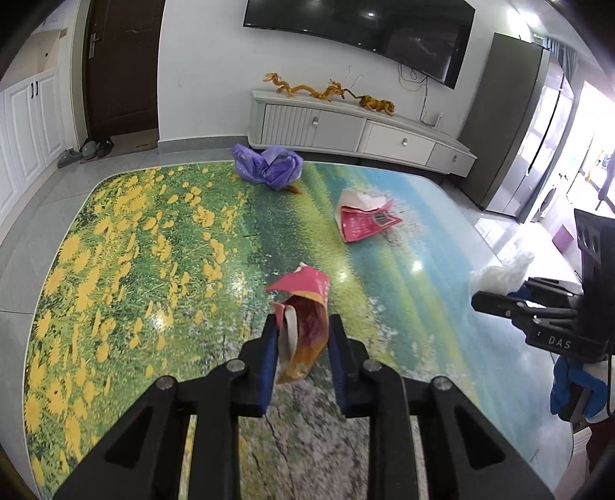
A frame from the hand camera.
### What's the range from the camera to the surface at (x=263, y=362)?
Approx. 79 millimeters

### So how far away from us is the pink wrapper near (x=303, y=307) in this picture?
Approx. 115 millimeters

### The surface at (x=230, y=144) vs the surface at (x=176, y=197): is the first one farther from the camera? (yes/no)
Yes

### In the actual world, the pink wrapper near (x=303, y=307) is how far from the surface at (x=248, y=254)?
Approx. 99 millimeters

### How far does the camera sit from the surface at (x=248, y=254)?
Approx. 197 millimeters

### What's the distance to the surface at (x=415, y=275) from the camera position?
Approx. 215 millimeters

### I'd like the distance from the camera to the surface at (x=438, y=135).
Approx. 1397 millimeters

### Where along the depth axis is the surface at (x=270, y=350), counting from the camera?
Approx. 87 millimeters

